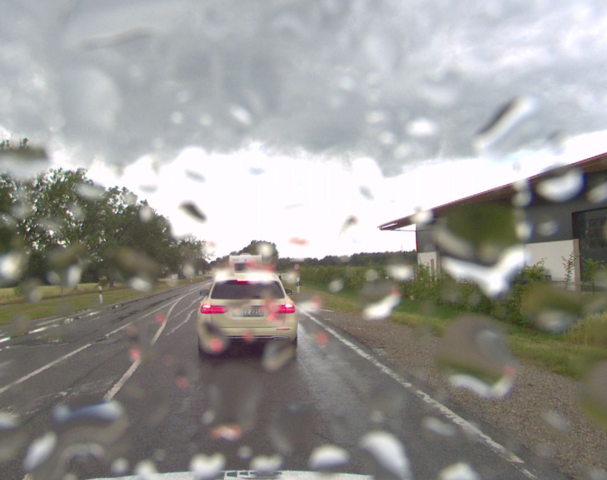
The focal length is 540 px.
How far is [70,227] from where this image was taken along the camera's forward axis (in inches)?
1934

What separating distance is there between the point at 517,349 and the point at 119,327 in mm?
9931

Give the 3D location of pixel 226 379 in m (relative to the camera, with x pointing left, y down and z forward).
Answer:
(1.31, 2.29, 8.76)

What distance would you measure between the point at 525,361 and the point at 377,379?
351 cm

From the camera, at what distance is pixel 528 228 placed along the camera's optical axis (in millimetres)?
48666

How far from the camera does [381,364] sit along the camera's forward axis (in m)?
8.47

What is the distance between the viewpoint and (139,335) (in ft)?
40.5

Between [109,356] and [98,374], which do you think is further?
[109,356]

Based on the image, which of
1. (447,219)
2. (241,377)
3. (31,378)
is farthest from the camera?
(447,219)

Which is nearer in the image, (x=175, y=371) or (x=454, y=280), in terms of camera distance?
(x=175, y=371)

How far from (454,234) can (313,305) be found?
5919 centimetres

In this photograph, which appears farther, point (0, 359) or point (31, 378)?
point (0, 359)

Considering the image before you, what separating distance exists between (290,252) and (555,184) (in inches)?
896

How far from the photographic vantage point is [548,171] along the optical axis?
35749 millimetres

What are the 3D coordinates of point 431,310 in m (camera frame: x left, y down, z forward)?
(-4.49, 2.58, 20.41)

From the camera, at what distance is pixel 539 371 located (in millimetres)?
8869

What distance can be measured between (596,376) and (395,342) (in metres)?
4.27

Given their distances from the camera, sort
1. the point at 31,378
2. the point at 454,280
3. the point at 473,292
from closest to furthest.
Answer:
1. the point at 31,378
2. the point at 473,292
3. the point at 454,280

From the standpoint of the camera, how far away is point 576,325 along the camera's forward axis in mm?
12795

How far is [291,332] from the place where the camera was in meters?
9.12

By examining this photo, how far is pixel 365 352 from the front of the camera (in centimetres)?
967

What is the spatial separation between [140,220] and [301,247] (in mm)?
23294

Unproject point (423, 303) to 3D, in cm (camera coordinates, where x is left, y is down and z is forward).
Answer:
(-479, 265, 2322)
